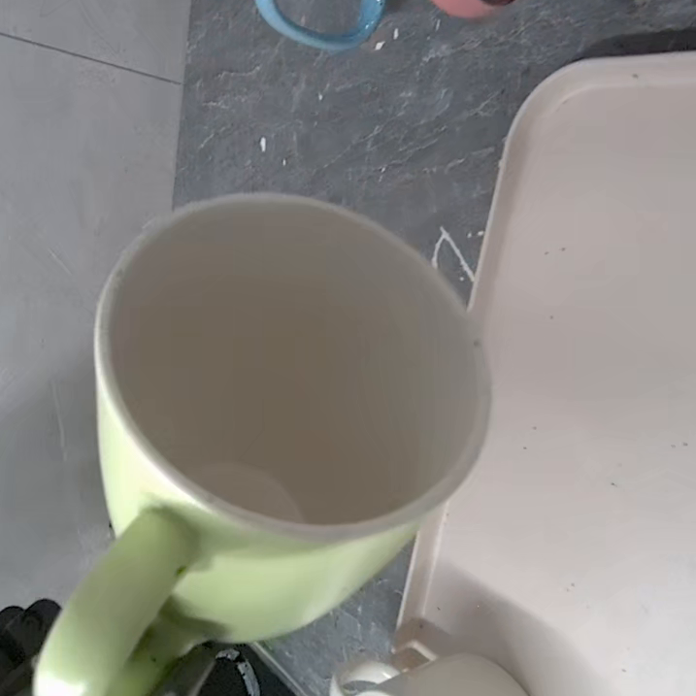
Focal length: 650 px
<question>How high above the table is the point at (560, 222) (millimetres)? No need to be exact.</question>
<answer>Its height is 0 mm.</answer>
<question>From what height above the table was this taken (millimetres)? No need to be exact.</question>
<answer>The camera is at 316 mm.</answer>
